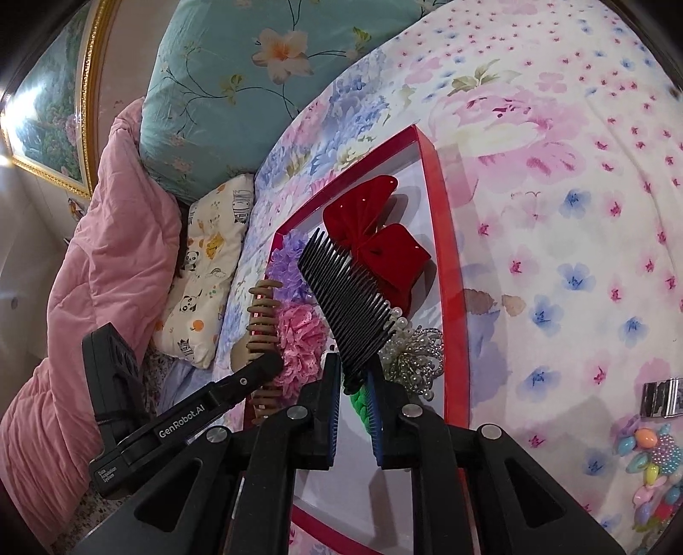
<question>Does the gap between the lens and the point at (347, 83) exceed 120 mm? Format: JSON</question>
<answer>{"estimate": true}</answer>
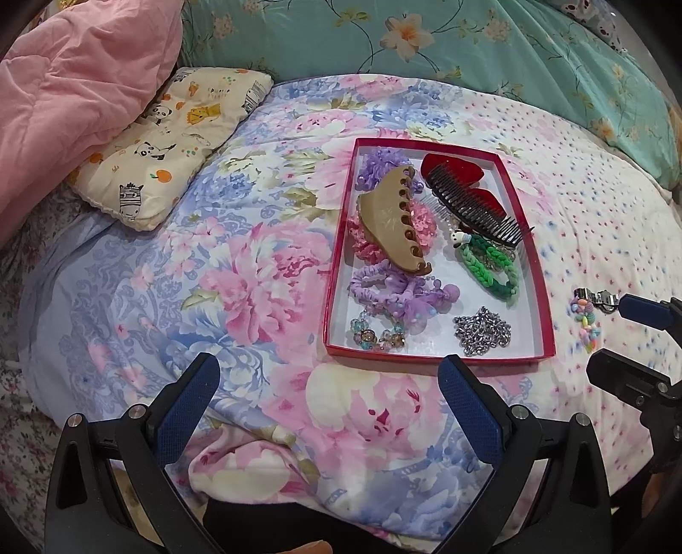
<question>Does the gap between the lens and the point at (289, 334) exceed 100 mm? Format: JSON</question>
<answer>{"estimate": true}</answer>
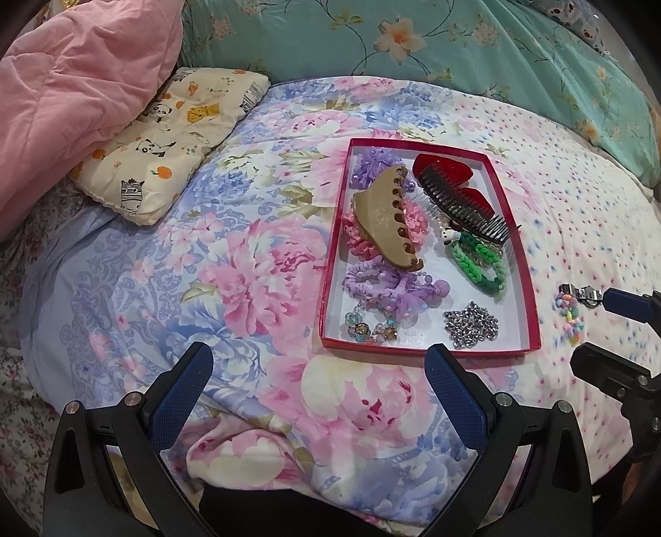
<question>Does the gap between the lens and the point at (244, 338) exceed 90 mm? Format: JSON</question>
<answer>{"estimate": true}</answer>
